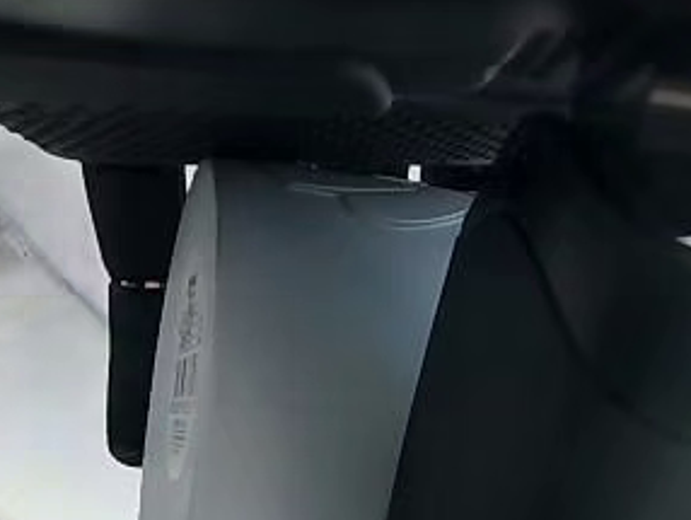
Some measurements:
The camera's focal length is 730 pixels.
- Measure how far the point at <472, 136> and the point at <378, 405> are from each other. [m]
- Just about 0.03 metres.
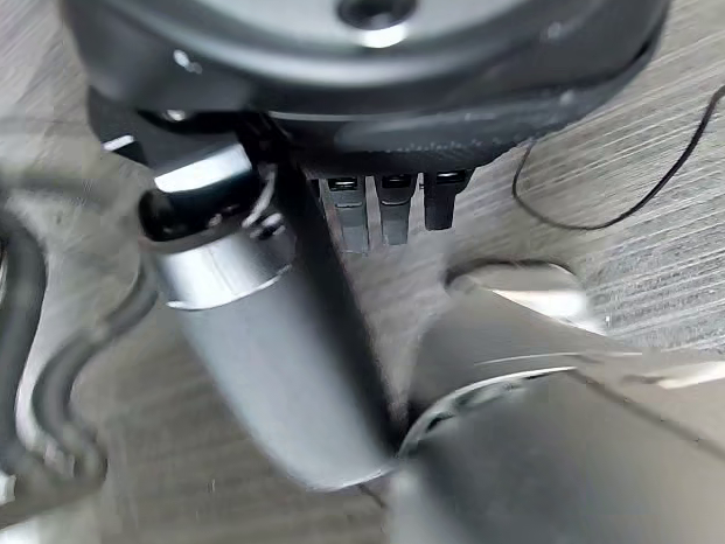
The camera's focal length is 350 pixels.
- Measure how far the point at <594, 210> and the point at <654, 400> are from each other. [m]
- Just about 0.56 metres.
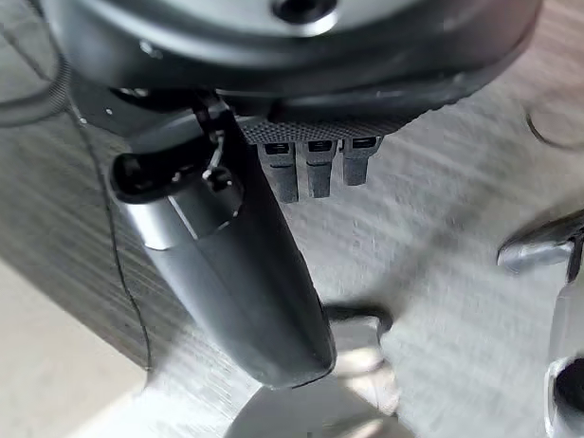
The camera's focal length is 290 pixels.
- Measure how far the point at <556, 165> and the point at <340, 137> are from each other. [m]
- Just about 0.63 metres.
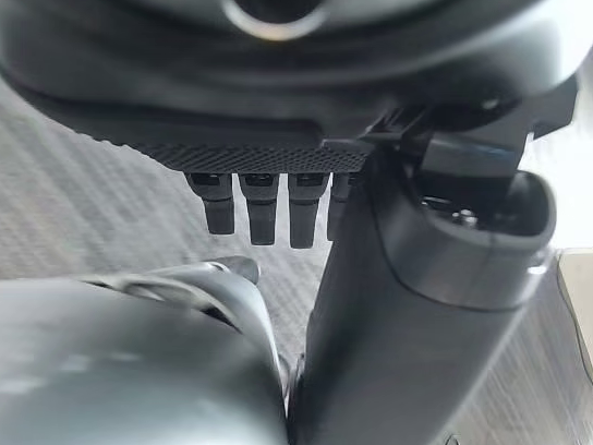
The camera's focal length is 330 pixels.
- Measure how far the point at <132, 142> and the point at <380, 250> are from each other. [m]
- Just about 0.06 metres.
